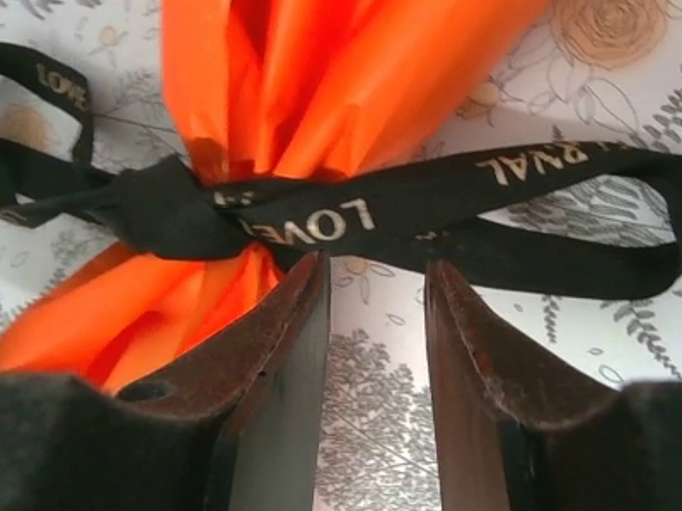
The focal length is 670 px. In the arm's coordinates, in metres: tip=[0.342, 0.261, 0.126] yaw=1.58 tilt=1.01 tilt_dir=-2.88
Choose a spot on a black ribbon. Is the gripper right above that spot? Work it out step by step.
Black ribbon: pixel (399, 208)
Spot straight below the gripper: (490, 264)
Offset right in the image ≈ -0.017 m
Offset up in the image ≈ 0.019 m
Image right, in the arm's axes = (cos(yaw), sin(yaw)) = (cos(1.58), sin(1.58)) = (-0.009, 1.000)
Image up, in the arm's axes = (-sin(yaw), cos(yaw)) = (-1.000, -0.009)
Move = offset right × image right + offset up × image up = -0.017 × (-0.009, 1.000) + 0.019 × (-1.000, -0.009) = (-0.019, -0.017) m
Goal = tip + move = (0.342, 0.261) + (-0.019, -0.017) = (0.323, 0.244) m
Distance to move = √((-0.019)² + (-0.017)²) = 0.025 m
Lined up (within 0.02 m)? 0.025 ≥ 0.02, so no
